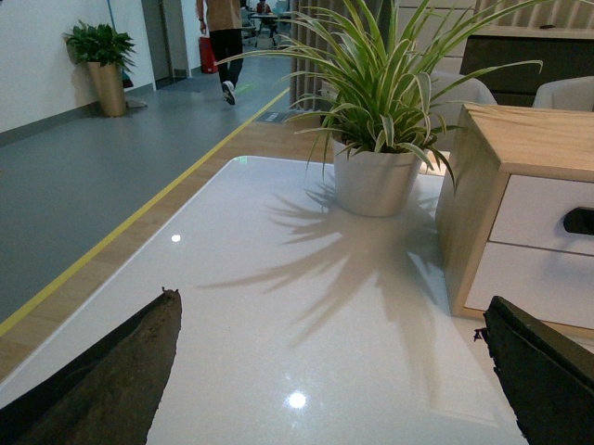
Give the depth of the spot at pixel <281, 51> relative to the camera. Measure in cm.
The camera is 60.5 centimeters from the spot at pixel <281, 51>.
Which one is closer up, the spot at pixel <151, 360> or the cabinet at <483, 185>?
The spot at pixel <151, 360> sits closer.
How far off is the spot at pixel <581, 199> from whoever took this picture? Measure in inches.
Around 14.4 inches.
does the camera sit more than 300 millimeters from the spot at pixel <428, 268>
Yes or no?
yes
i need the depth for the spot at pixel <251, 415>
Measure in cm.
Somewhere near 35.8 centimeters.
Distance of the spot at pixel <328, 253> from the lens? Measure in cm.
I'd estimate 59.9 centimeters.
